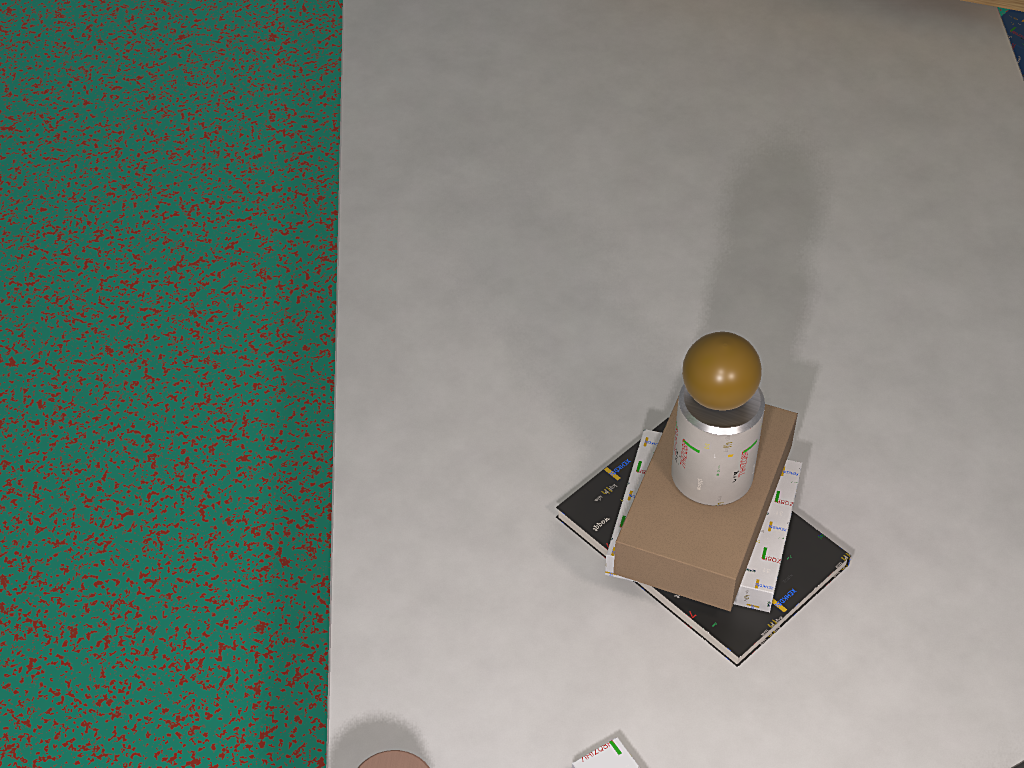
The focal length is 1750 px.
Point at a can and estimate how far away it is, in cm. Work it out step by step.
Pixel: (716, 449)
Endpoints: (674, 440), (757, 448)
Size in the image = √((757 - 674)² + (448 - 440)²) = 83 px
True size ≈ 7.2 cm
Distance from the camera = focal length × true size / size in the image = 1750 × 7.2 / 83 = 151.8 cm
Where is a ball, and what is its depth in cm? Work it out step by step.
Pixel: (722, 371)
Endpoints: (682, 371), (761, 371)
Size in the image = 761 - 682 = 79 px
True size ≈ 6.5 cm
Distance from the camera = focal length × true size / size in the image = 1750 × 6.5 / 79 = 144.0 cm
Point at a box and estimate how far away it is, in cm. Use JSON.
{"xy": [695, 532], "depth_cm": 154.2}
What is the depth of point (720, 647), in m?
1.577
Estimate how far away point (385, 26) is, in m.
2.160
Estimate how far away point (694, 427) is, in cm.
148.6
